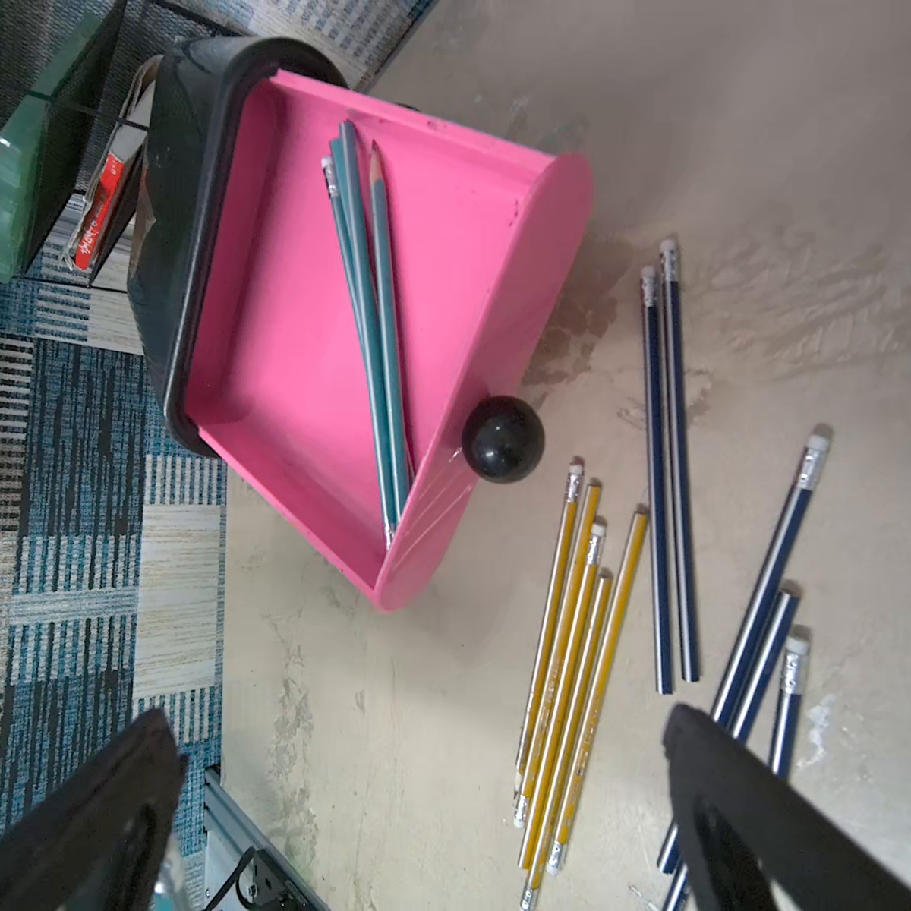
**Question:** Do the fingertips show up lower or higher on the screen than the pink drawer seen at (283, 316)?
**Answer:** lower

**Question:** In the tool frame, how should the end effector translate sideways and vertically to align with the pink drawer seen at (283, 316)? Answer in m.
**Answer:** left 0.079 m, then up 0.023 m

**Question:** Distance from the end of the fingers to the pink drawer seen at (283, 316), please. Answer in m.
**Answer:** 0.239 m

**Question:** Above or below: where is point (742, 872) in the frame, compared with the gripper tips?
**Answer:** below

